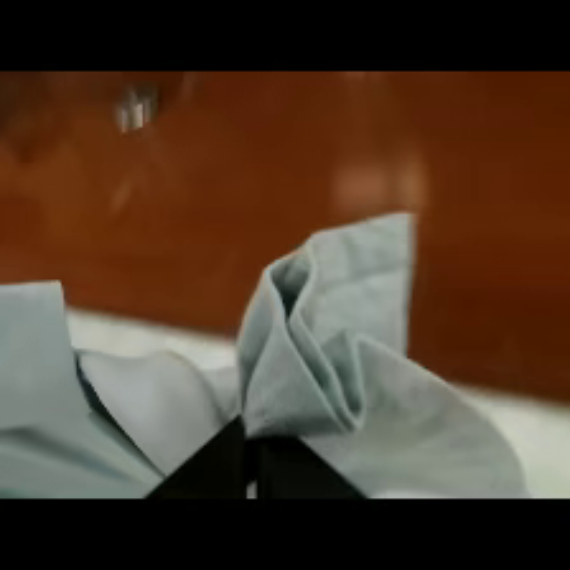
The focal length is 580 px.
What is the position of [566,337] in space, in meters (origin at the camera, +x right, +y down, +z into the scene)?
(0.328, 0.021, 0.604)

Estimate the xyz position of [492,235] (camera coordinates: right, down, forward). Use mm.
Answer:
(269, -89, 641)

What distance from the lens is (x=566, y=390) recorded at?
0.59 m

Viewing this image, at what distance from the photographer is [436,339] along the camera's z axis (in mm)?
642

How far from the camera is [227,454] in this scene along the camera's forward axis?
15.7 cm

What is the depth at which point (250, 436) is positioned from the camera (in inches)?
6.92

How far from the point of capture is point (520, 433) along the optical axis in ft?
1.91

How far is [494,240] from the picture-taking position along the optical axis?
25.17 inches

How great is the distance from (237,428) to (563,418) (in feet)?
1.68

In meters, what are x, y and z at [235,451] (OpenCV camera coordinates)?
(-0.003, 0.037, 0.160)

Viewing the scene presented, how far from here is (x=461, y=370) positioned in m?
0.63

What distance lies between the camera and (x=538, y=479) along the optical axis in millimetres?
557

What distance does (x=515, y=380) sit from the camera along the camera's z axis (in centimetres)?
60.7
